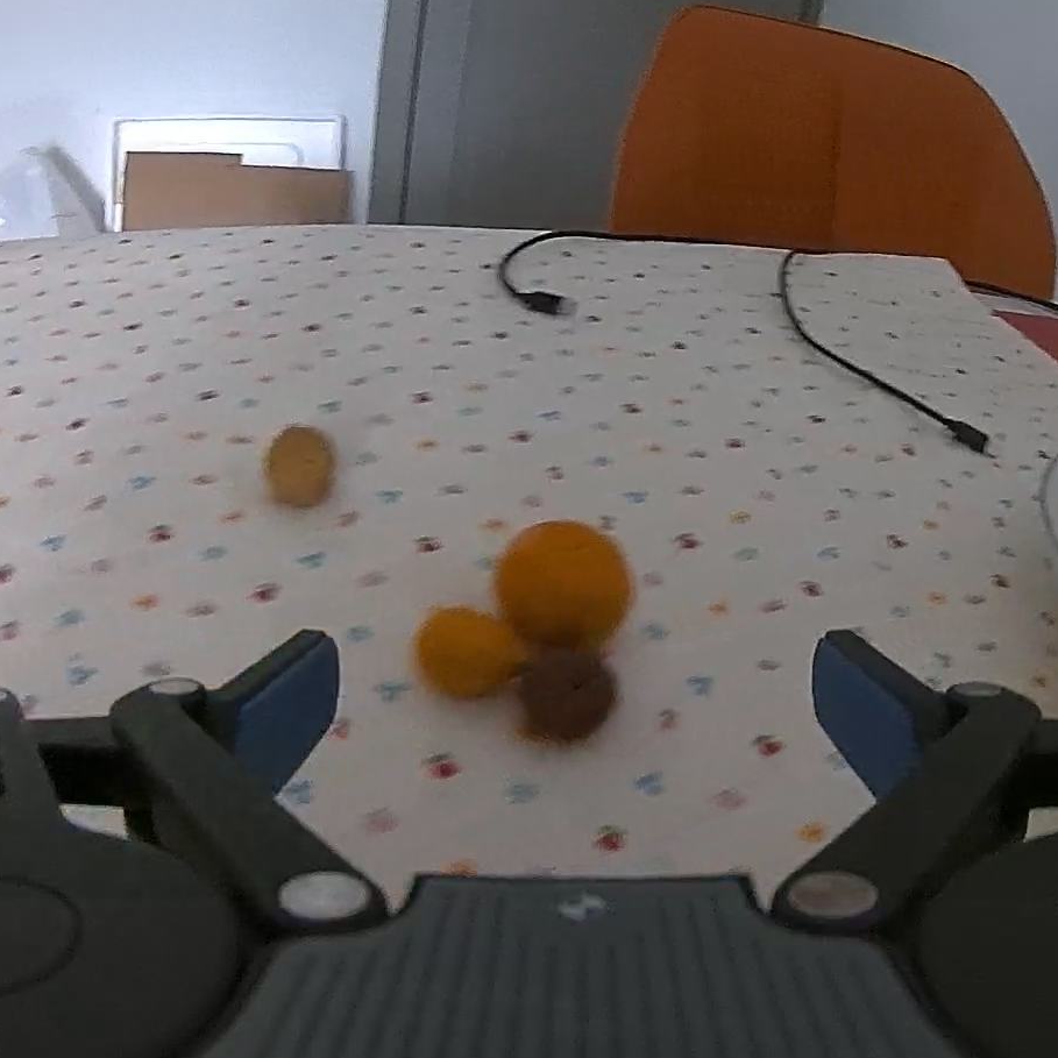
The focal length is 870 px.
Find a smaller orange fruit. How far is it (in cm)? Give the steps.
Pixel: (468, 651)
Opposite edges: (422, 622), (508, 685)
Apparent size = √((508 - 422)² + (685 - 622)²) = 107 px
Real size ≈ 2.8 cm
Distance from the camera = focal length · real size / apparent size = 870 · 2.8 / 107 = 22.8 cm
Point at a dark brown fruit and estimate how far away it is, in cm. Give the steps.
Pixel: (567, 694)
Opposite edges: (517, 698), (616, 698)
Apparent size = 616 - 517 = 99 px
Real size ≈ 2.5 cm
Distance from the camera = focal length · real size / apparent size = 870 · 2.5 / 99 = 22.0 cm
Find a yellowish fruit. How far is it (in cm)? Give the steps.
Pixel: (299, 464)
Opposite edges: (300, 425), (300, 510)
Apparent size = 510 - 425 = 85 px
Real size ≈ 2.8 cm
Distance from the camera = focal length · real size / apparent size = 870 · 2.8 / 85 = 28.7 cm
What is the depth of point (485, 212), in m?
1.68
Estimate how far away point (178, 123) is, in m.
1.43
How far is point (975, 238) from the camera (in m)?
0.77
